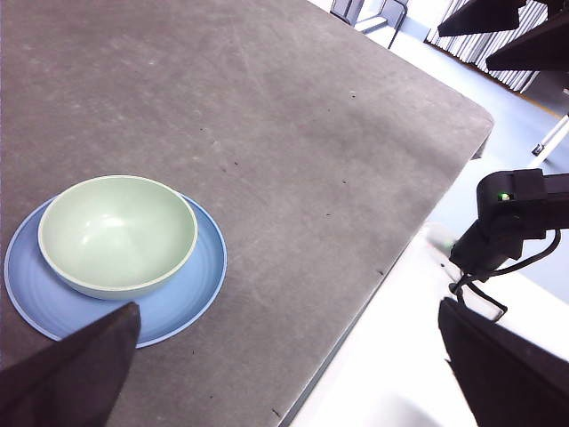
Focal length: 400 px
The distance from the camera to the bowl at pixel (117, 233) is 446 mm.
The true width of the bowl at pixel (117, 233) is 137 mm.
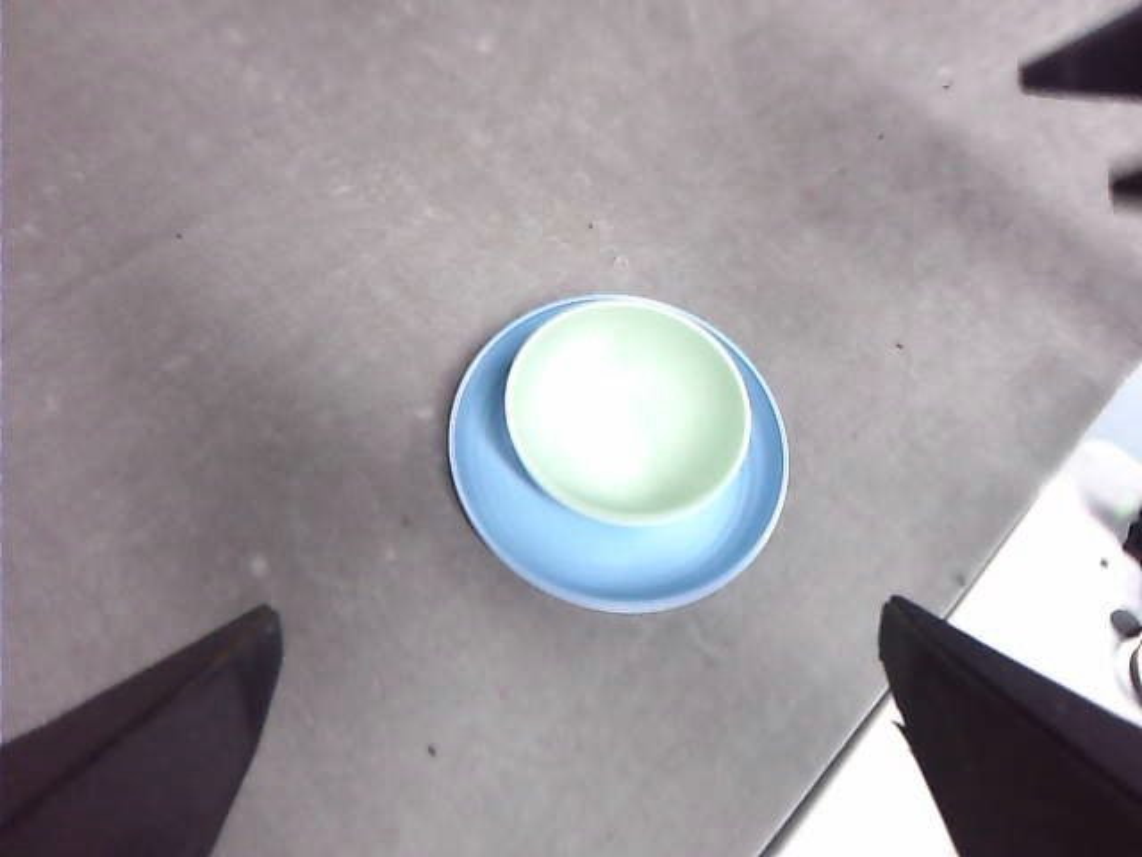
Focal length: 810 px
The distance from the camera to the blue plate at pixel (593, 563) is 461 mm.
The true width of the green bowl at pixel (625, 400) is 136 mm.
